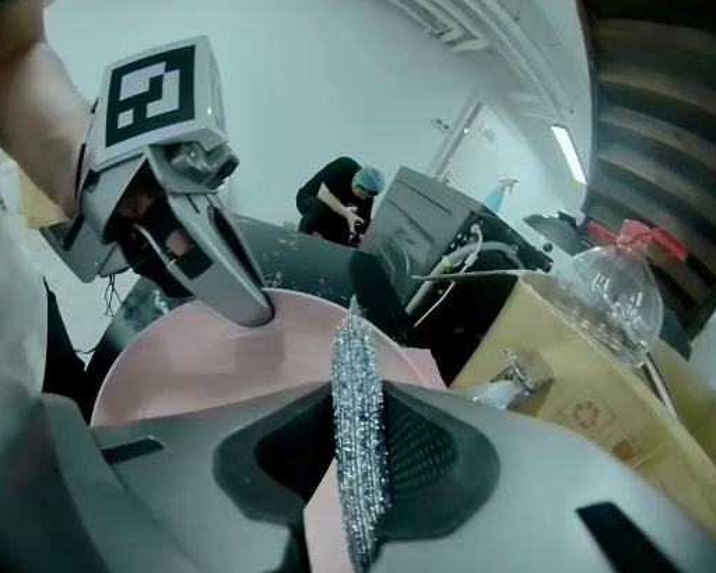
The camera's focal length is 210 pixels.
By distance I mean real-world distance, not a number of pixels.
Any idea how far the spot at (376,322) is from the spot at (337,116)? Answer in a sentence.

It comes to 201.6 centimetres.

Say the depth of the spot at (281,193). Tell me briefly.

Depth: 194.2 centimetres.

Which of the two, the spot at (237,358) or the spot at (364,355), is further from the camera? Tell me briefly.

The spot at (237,358), by depth.

Which of the spot at (376,322) and the spot at (502,104) is at the greater distance from the camera? Answer in a sentence.

The spot at (502,104) is farther.

In this picture, how far from the camera is the spot at (337,116)? Tell me briefly.

Somewhere near 159.6 centimetres.

How far is the spot at (237,358) to the spot at (281,193)? Tell me briefly.

Roughly 214.8 centimetres.

Tell me the distance between the camera and the spot at (400,312). Tell me briefly.

Roughly 47.1 centimetres.

